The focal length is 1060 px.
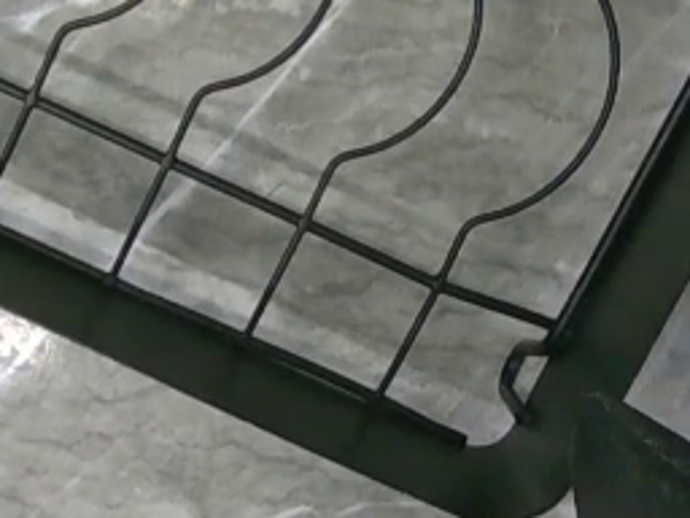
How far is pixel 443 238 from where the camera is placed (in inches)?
10.90

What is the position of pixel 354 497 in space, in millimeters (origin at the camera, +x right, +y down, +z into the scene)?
(2, 65, 288)

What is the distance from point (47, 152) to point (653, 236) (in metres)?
0.154

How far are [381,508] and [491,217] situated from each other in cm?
8.5

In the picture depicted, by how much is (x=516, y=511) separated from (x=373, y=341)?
7.1cm

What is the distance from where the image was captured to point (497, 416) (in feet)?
0.929

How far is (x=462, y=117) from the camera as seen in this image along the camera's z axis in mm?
272

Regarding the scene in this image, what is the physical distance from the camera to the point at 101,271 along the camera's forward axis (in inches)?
10.94

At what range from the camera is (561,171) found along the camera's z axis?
27.3 centimetres

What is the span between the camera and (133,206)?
27.7cm

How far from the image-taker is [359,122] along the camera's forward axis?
0.894 ft

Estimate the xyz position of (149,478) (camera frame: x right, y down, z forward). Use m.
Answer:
(-0.054, 0.060, 0.287)

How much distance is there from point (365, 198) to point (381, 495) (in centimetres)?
8.1

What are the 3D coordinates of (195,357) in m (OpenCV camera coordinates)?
(-0.040, 0.026, 0.278)

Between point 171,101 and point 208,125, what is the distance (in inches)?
0.45

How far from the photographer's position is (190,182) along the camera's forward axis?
0.276m

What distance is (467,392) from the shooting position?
282 millimetres

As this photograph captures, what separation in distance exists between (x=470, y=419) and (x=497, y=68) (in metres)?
0.092
